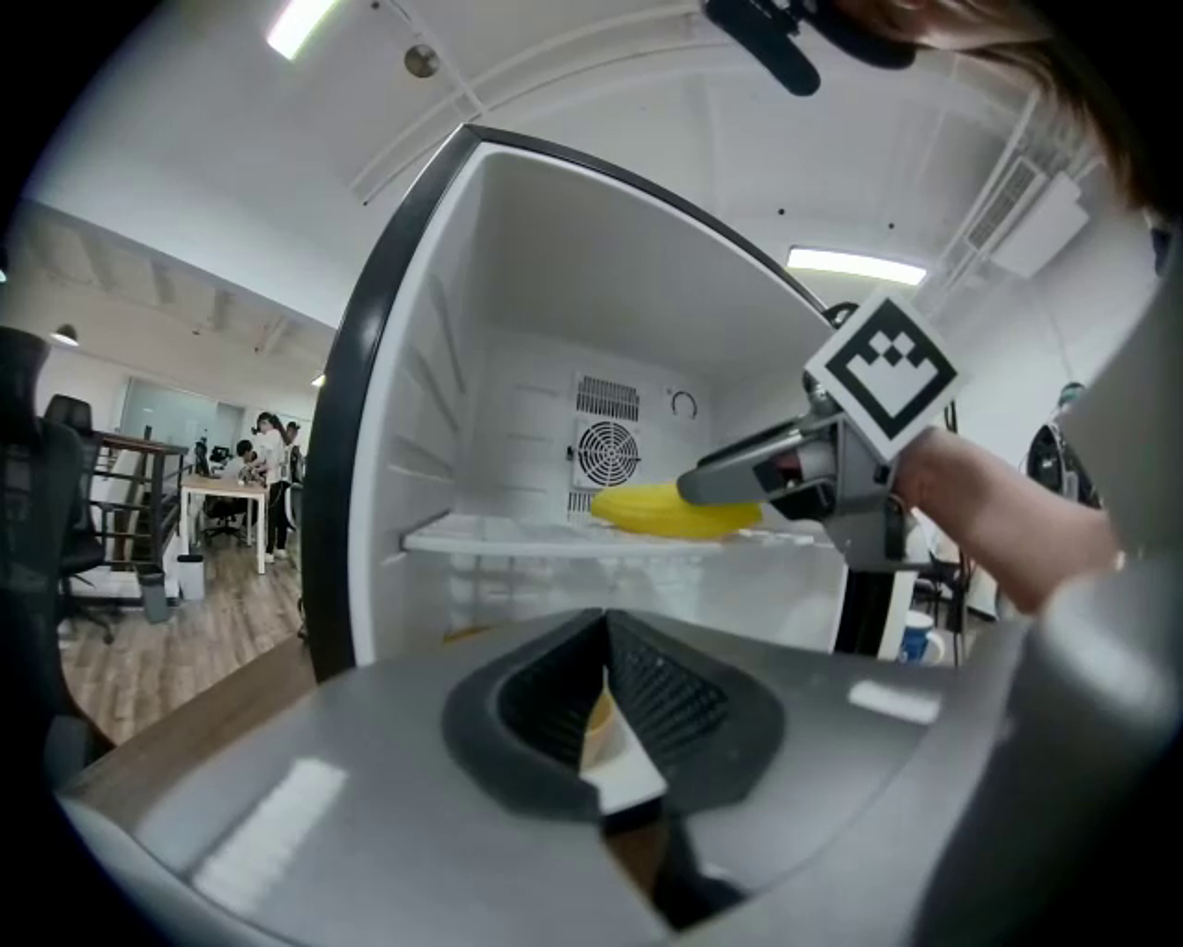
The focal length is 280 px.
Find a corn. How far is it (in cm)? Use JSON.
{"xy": [670, 513], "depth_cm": 22.2}
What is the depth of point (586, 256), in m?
0.206
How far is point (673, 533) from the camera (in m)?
0.221
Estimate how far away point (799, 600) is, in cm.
25.7
